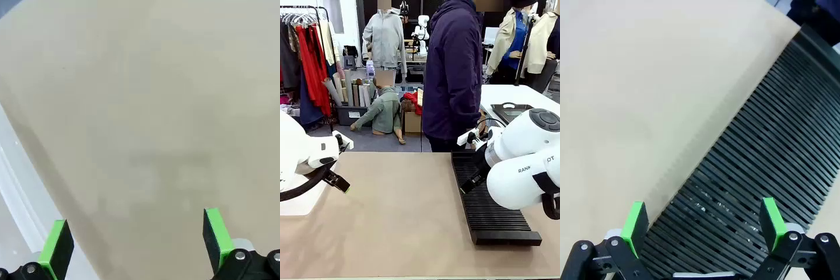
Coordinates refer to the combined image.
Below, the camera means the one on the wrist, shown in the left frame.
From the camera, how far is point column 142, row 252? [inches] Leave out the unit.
9

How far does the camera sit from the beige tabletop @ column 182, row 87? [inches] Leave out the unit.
10

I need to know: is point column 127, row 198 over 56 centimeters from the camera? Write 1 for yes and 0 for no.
0

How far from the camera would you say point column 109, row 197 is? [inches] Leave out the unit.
10

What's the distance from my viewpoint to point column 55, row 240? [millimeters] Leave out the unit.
115

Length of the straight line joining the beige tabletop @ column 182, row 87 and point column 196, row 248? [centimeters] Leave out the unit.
17

